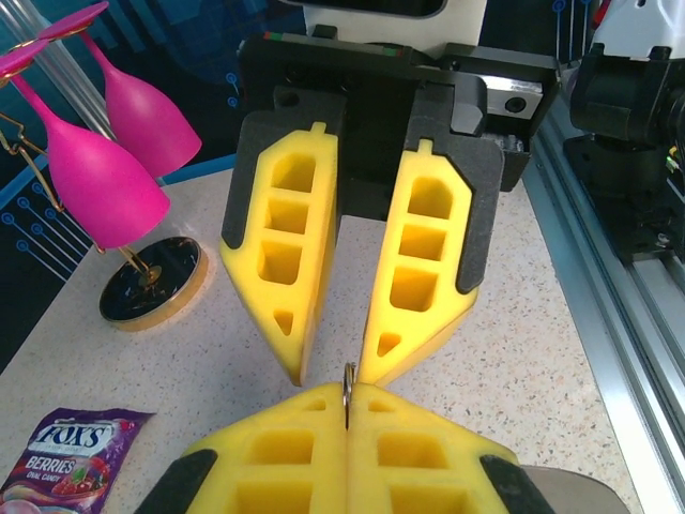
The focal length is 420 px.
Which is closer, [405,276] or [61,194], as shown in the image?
[405,276]

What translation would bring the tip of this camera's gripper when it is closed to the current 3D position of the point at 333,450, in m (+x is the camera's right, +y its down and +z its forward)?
(-0.003, -0.004, -0.028)

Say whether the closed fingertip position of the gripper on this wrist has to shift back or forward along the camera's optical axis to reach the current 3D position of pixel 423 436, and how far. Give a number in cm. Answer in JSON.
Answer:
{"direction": "back", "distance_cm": 2.2}

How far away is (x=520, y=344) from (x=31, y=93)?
457mm

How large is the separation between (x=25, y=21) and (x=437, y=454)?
0.87m

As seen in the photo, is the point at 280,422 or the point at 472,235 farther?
the point at 472,235

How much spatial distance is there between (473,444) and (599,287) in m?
0.37

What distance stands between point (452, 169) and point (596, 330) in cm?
31.7

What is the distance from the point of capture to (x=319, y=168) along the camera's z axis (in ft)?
0.35

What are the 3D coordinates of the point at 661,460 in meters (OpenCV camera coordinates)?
(0.211, 0.135, 0.273)

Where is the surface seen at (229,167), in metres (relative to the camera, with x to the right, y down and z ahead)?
(-0.210, -0.166, 0.776)

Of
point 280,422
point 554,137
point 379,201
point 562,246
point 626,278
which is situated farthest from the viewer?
point 554,137

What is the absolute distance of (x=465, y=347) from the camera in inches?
14.56

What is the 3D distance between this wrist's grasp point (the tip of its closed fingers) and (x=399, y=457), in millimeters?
21

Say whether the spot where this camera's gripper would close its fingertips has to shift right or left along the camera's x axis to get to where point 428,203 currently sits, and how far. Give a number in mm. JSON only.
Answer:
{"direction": "right", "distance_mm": 22}

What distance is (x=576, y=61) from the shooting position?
25.00 inches

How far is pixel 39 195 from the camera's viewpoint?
658 millimetres

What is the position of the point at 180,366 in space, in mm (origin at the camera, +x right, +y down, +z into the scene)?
(-181, 123, 464)

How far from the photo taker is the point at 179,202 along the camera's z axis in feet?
2.42

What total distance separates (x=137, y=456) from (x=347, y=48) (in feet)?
1.41

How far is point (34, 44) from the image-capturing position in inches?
13.12

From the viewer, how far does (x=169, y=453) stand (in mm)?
392

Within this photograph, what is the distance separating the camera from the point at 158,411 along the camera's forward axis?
43.0 centimetres

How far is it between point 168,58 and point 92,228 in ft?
1.44

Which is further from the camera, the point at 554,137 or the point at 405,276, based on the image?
the point at 554,137

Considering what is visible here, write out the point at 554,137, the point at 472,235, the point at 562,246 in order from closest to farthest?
1. the point at 472,235
2. the point at 562,246
3. the point at 554,137

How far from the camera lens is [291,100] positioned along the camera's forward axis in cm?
11.9
